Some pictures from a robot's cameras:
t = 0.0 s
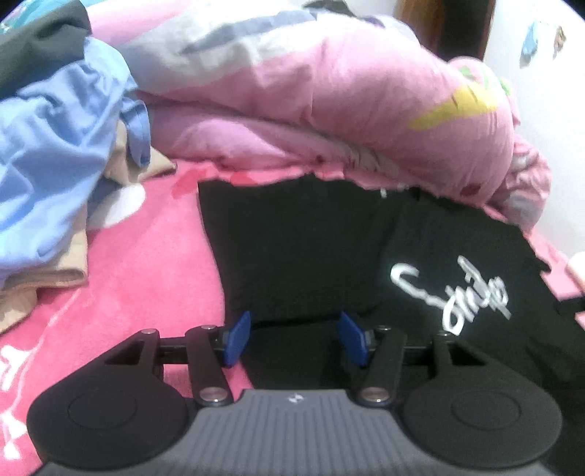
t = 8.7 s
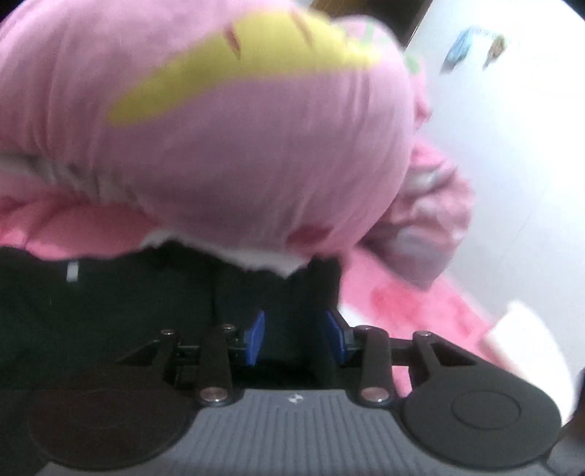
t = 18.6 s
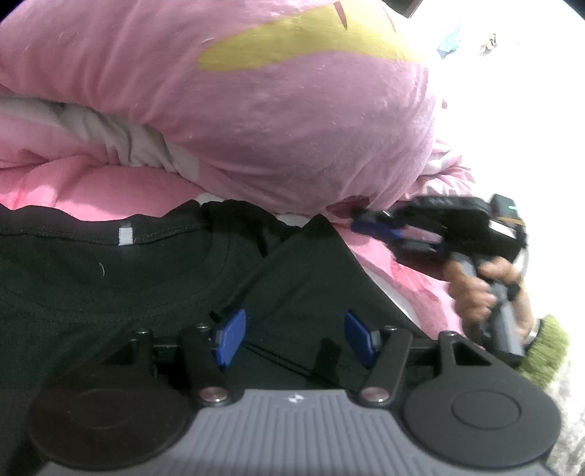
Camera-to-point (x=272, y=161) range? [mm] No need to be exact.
182 millimetres from the camera.
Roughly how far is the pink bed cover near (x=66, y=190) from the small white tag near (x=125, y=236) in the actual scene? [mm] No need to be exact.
It's about 65 millimetres.
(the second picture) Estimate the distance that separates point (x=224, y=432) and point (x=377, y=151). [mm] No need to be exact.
Close to 236 millimetres.
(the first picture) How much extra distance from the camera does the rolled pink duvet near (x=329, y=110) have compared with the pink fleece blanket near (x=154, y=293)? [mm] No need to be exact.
173 millimetres, approximately.
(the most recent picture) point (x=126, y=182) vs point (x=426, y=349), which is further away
Point (x=126, y=182) sits farther back.
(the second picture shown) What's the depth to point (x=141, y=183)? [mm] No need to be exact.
About 178 millimetres from the camera.
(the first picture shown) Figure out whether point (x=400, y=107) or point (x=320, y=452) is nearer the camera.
Point (x=320, y=452) is closer to the camera.
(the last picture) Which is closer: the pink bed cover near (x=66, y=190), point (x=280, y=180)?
The pink bed cover near (x=66, y=190) is nearer.
